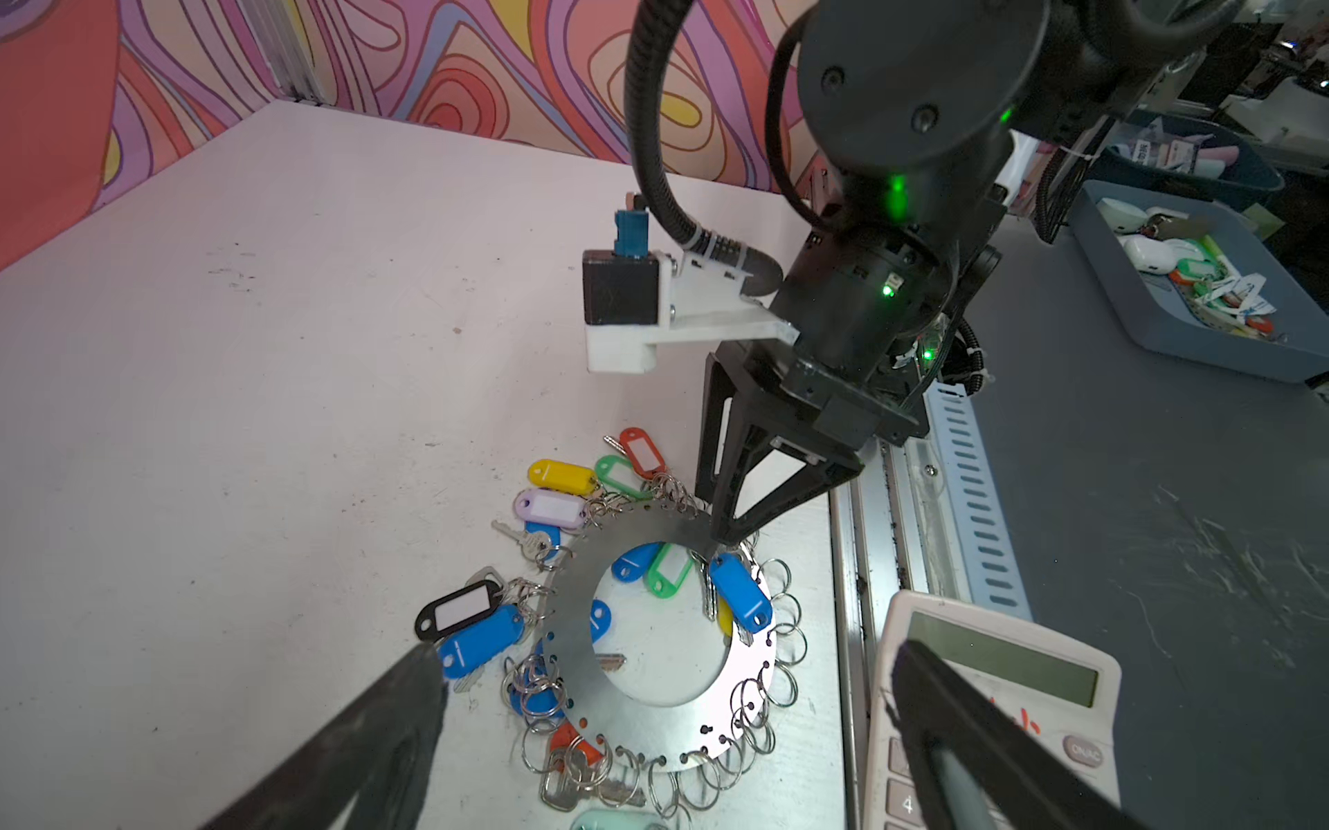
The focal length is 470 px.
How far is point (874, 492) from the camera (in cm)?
35.0
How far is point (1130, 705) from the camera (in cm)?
27.8
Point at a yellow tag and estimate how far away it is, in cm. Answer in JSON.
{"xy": [561, 476], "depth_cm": 32.8}
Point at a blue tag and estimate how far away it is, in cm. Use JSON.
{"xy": [630, 566], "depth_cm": 29.6}
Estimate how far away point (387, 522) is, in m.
0.302
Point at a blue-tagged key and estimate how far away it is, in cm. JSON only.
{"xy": [740, 592], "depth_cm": 28.4}
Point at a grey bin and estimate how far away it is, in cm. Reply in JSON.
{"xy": [1160, 324], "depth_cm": 45.5}
